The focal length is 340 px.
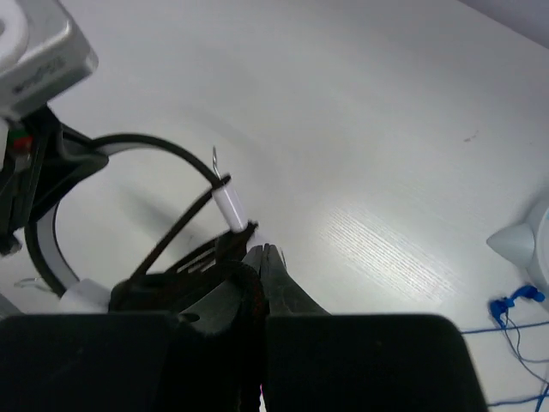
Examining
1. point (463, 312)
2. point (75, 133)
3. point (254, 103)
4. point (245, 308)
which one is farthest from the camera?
point (254, 103)

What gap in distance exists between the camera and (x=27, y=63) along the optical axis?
0.368 ft

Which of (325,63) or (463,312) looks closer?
(463,312)

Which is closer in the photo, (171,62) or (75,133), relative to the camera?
(75,133)

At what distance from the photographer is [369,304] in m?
0.399

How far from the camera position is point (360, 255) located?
412 mm

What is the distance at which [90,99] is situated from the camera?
461 mm

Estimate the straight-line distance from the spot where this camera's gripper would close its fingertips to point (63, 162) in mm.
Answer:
147

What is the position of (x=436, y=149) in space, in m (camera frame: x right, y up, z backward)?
(0.210, 0.077, -0.442)

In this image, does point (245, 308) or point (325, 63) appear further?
point (325, 63)

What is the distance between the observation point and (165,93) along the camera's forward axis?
462mm

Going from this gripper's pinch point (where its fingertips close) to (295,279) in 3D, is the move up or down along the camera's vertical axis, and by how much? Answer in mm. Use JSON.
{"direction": "down", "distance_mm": 65}

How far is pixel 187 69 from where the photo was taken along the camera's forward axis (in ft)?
1.544

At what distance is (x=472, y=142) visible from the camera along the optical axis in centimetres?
44.4

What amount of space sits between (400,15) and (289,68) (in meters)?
0.184

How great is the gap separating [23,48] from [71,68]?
0.052ft

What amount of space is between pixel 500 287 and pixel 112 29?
62.4cm

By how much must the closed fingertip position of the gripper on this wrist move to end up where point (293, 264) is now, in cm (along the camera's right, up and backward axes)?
(2.6, -4.9, -26.1)

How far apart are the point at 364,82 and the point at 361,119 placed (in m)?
0.056

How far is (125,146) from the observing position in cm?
25.2

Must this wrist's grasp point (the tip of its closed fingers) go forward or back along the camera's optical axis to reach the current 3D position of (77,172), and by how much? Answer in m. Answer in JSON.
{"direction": "forward", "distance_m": 0.087}

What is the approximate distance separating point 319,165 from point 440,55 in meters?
0.240

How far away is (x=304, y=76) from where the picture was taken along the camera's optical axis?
0.467 meters

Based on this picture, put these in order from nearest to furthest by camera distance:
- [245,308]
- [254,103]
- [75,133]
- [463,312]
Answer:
[245,308]
[75,133]
[463,312]
[254,103]

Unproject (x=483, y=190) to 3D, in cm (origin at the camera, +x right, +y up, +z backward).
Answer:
(26.5, 2.4, -42.9)

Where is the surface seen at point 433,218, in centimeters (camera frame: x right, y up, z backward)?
(19.7, -1.2, -42.2)

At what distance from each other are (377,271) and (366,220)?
0.064 m
